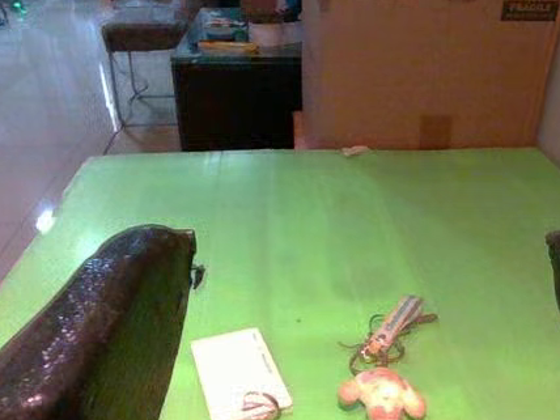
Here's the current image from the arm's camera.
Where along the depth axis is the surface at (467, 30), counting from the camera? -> Roughly 643 millimeters from the viewpoint.
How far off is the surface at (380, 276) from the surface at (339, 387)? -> My estimate is 145 millimeters.
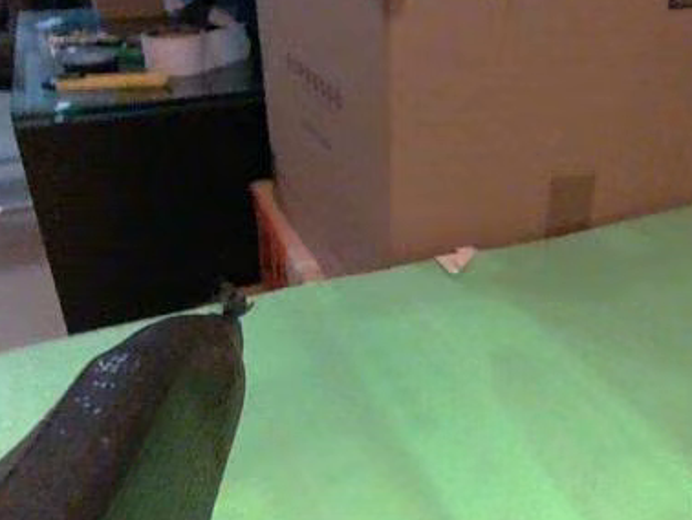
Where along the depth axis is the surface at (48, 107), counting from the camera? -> Roughly 846 millimeters from the viewpoint.
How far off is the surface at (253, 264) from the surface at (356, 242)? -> My estimate is 355 millimeters.
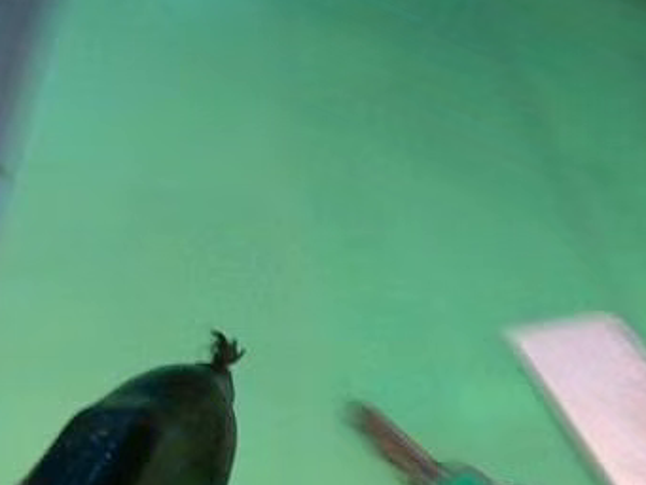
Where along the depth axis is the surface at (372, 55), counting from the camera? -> Roughly 373 millimeters from the viewpoint.
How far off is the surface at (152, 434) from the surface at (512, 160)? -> My estimate is 283 millimeters.
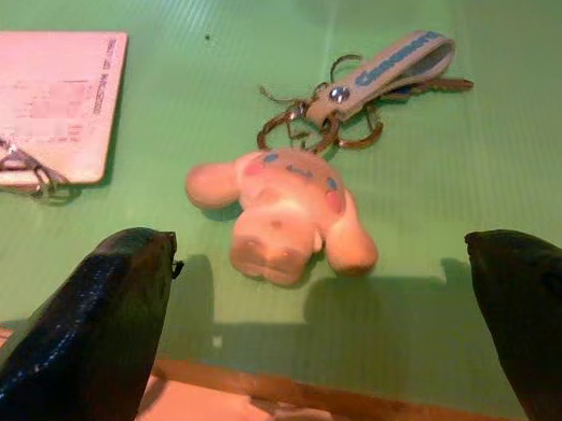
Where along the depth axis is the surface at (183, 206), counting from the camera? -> Roughly 136 millimeters from the viewpoint.
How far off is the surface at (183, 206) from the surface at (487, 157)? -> My estimate is 107 millimeters.
